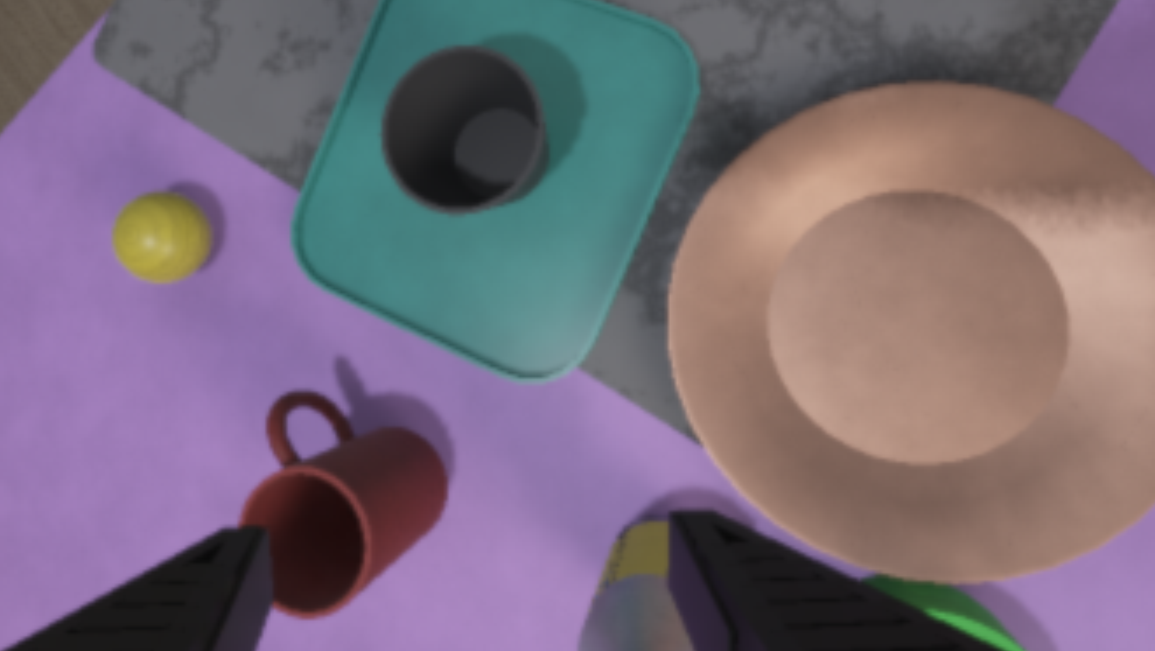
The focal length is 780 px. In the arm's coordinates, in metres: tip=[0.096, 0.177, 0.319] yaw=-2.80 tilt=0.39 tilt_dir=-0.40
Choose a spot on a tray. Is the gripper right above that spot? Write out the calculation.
Tray: pixel (537, 250)
Where the gripper would land: (648, 352)
Gap right in the image ≈ -0.060 m
Gap up in the image ≈ 0.059 m
Image right, in the arm's axes = (cos(yaw), sin(yaw)) = (cos(-2.80), sin(-2.80)) = (-0.942, -0.335)
Image up, in the arm's axes = (-sin(yaw), cos(yaw)) = (0.335, -0.942)
Move = gap right · image right + gap up · image up = -0.060 · (-0.942, -0.335) + 0.059 · (0.335, -0.942) = (0.076, -0.035) m
Target = tip + move = (0.096, 0.177) + (0.076, -0.035) = (0.172, 0.142) m
Distance to move = √(0.076² + (-0.035)²) = 0.084 m
Lined up (within 0.02 m)? 0.084 ≥ 0.02, so no
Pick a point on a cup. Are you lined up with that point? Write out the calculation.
Cup: pixel (463, 131)
Where the gripper would land: (648, 352)
Gap right in the image ≈ -0.101 m
Gap up in the image ≈ 0.131 m
Image right, in the arm's axes = (cos(yaw), sin(yaw)) = (cos(-2.80), sin(-2.80)) = (-0.942, -0.335)
Image up, in the arm's axes = (-sin(yaw), cos(yaw)) = (0.335, -0.942)
Move = gap right · image right + gap up · image up = -0.101 · (-0.942, -0.335) + 0.131 · (0.335, -0.942) = (0.139, -0.090) m
Target = tip + move = (0.096, 0.177) + (0.139, -0.090) = (0.235, 0.087) m
Distance to move = √(0.139² + (-0.090)²) = 0.166 m
Lined up (within 0.02 m)? 0.166 ≥ 0.02, so no
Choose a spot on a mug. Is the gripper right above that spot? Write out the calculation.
Mug: pixel (323, 523)
Where the gripper would land: (648, 352)
Gap right in the image ≈ -0.181 m
Gap up in the image ≈ -0.092 m
Image right, in the arm's axes = (cos(yaw), sin(yaw)) = (cos(-2.80), sin(-2.80)) = (-0.942, -0.335)
Image up, in the arm's axes = (-sin(yaw), cos(yaw)) = (0.335, -0.942)
Move = gap right · image right + gap up · image up = -0.181 · (-0.942, -0.335) + (-0.092) · (0.335, -0.942) = (0.140, 0.147) m
Target = tip + move = (0.096, 0.177) + (0.140, 0.147) = (0.236, 0.324) m
Distance to move = √(0.140² + 0.147²) = 0.203 m
Lined up (within 0.02 m)? 0.203 ≥ 0.02, so no
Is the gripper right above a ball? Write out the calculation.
Ball: pixel (162, 236)
Where the gripper would land: (648, 352)
Gap right in the image ≈ -0.275 m
Gap up in the image ≈ 0.074 m
Image right, in the arm's axes = (cos(yaw), sin(yaw)) = (cos(-2.80), sin(-2.80)) = (-0.942, -0.335)
Image up, in the arm's axes = (-sin(yaw), cos(yaw)) = (0.335, -0.942)
Move = gap right · image right + gap up · image up = -0.275 · (-0.942, -0.335) + 0.074 · (0.335, -0.942) = (0.284, 0.022) m
Target = tip + move = (0.096, 0.177) + (0.284, 0.022) = (0.380, 0.199) m
Distance to move = √(0.284² + 0.022²) = 0.285 m
Lined up (within 0.02 m)? 0.285 ≥ 0.02, so no
